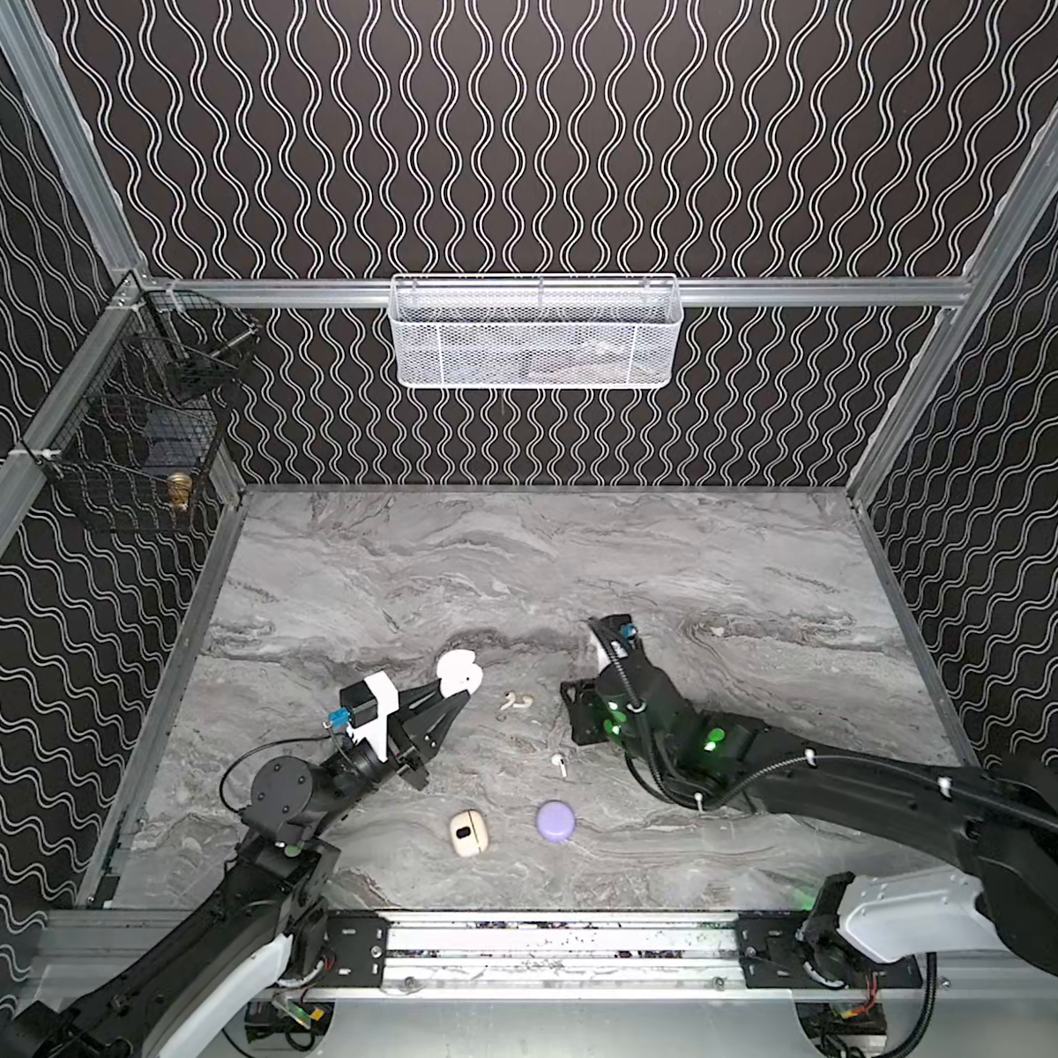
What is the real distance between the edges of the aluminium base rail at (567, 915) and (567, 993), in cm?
7.8
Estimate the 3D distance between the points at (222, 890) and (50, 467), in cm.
49.0
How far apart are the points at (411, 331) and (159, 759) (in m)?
0.684
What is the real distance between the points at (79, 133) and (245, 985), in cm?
96.1
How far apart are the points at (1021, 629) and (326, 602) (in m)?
0.995
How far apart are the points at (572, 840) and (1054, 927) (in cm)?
51.4
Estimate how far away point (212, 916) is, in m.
0.552
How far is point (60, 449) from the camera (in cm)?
73.3
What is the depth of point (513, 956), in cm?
77.0
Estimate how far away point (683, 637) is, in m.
1.033
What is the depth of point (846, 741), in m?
0.925
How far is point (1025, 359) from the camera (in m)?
0.868
